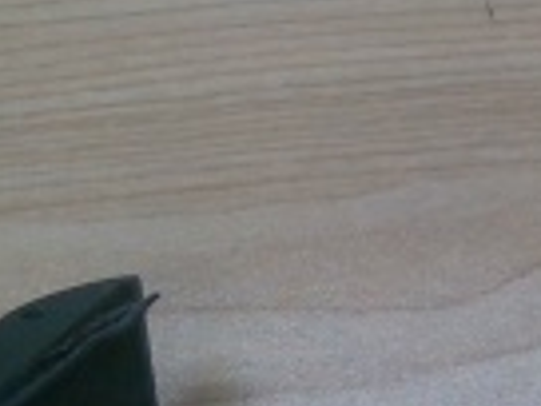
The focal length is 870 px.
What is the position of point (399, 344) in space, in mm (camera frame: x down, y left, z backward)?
(17, -15, -102)

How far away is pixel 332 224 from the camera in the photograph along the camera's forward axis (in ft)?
0.370

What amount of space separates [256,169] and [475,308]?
0.035 meters

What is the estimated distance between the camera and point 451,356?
0.328 feet

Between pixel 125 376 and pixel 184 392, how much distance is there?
0.93 inches

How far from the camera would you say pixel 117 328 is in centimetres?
8.2

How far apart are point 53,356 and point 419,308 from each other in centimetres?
4.5

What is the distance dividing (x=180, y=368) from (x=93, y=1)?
0.061 metres

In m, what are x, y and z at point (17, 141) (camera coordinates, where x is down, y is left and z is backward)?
(-0.008, 0.033, -0.130)

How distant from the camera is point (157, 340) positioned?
0.361ft

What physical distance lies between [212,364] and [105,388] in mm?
28

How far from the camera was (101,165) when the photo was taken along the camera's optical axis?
0.411ft

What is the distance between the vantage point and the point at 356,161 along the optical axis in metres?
0.117

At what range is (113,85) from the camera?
132mm

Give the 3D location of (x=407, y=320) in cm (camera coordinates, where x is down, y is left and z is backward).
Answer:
(1.4, -1.7, -10.4)

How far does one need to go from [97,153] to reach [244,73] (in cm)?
2.3

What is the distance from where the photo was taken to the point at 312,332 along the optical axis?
0.106 metres

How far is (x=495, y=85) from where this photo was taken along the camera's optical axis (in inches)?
4.64
